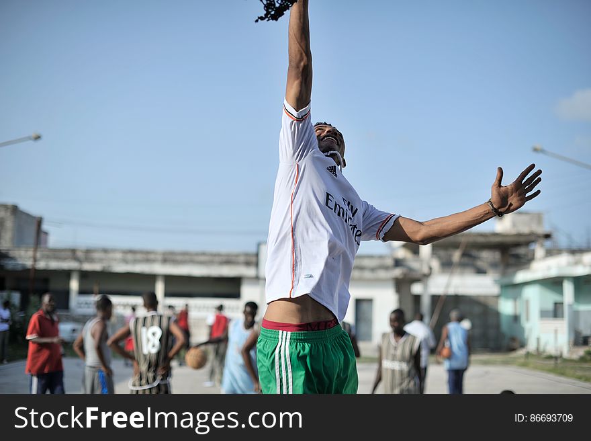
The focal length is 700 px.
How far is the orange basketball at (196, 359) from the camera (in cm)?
844.5
